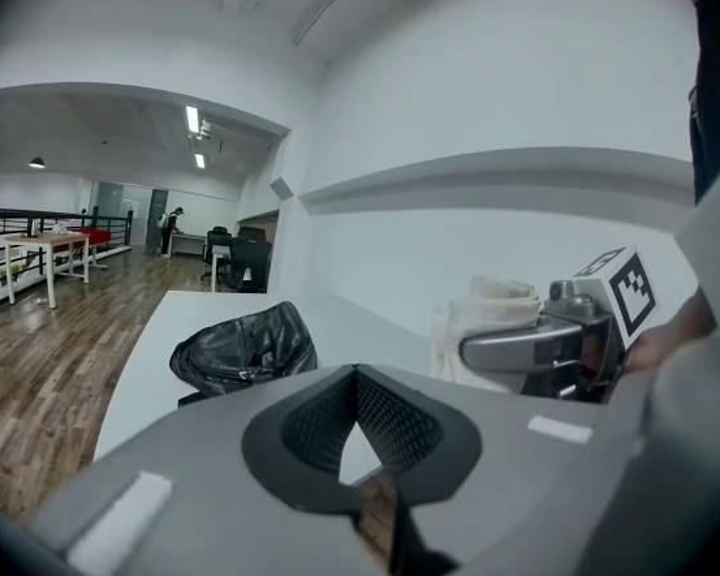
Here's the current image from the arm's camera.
Query: Distance of the surface at x=366, y=128 from the lens?
Result: I'd estimate 3.1 feet.
Query: How far apart are the surface at x=304, y=158 and the backpack at x=245, y=347 in real space, point to point?
Result: 5.8 feet or so.
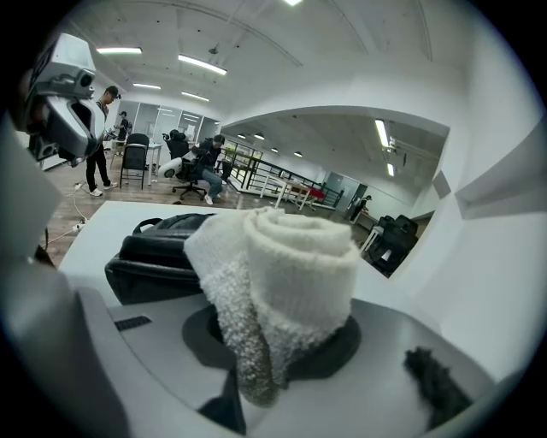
Query: Distance of the surface at x=244, y=200 from the lens?
Result: I'd estimate 10.3 feet.
Query: How far apart are the surface at x=367, y=185 and the surface at x=244, y=200 in real space, point to point?
Result: 17.3 feet or so.
